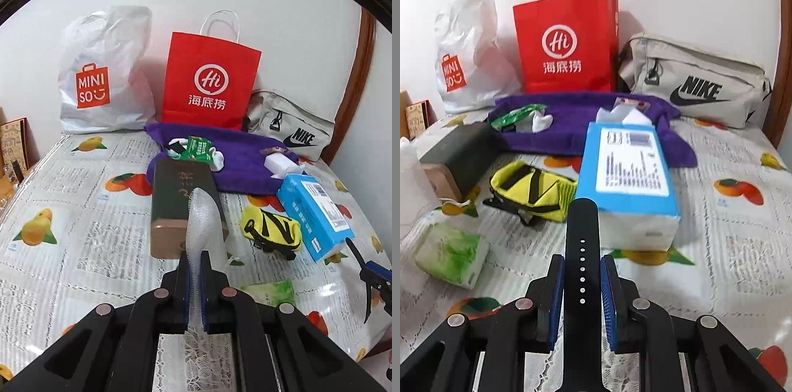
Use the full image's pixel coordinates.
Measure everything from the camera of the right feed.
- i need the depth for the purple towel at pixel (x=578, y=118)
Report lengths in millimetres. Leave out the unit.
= 422
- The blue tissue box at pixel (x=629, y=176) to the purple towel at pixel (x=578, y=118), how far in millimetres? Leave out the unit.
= 268
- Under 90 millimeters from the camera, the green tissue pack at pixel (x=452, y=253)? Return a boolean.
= false
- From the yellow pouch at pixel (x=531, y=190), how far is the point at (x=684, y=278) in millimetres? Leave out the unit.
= 183
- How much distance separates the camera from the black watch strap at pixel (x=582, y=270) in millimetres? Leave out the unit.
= 116
